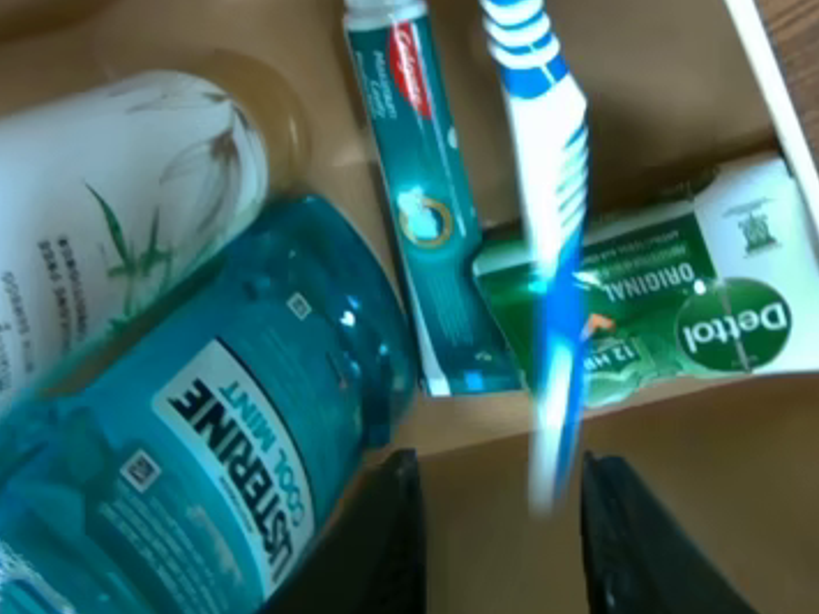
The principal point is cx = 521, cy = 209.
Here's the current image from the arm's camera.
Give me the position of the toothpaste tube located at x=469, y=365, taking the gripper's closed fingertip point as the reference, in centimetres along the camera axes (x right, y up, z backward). (-1.5, -1.2, -13.1)
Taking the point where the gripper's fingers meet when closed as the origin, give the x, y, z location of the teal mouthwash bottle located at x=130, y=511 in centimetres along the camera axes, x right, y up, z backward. (-7.0, -1.9, -3.8)
